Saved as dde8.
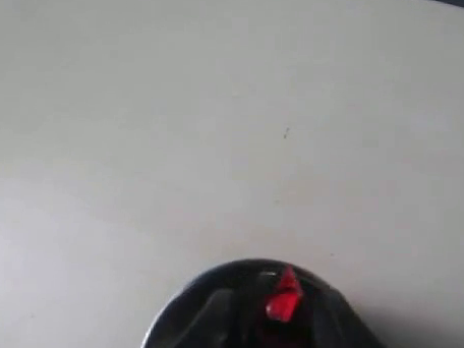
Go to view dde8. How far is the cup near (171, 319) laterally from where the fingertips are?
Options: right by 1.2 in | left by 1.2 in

left by 1.2 in

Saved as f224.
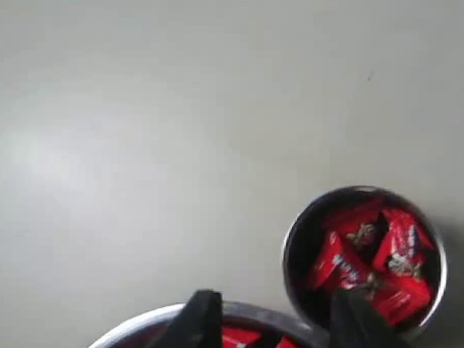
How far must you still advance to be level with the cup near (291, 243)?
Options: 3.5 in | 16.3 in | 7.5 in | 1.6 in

3.5 in

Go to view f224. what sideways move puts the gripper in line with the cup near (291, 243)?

Right by 0.3 in.

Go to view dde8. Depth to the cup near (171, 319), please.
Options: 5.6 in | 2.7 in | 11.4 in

5.6 in

